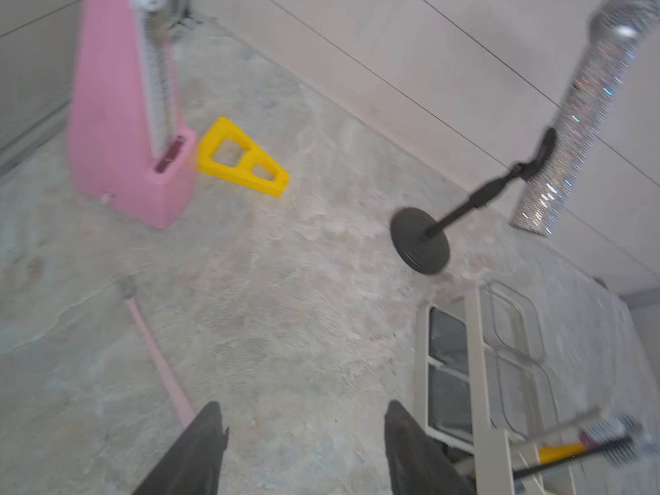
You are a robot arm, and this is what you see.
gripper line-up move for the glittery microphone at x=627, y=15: right 295 mm; up 138 mm
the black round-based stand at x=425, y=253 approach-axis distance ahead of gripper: 341 mm
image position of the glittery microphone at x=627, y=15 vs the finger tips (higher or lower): higher
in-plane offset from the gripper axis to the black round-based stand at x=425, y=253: right 187 mm; down 136 mm
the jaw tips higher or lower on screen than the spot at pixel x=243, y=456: higher
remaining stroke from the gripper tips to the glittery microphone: 269 mm
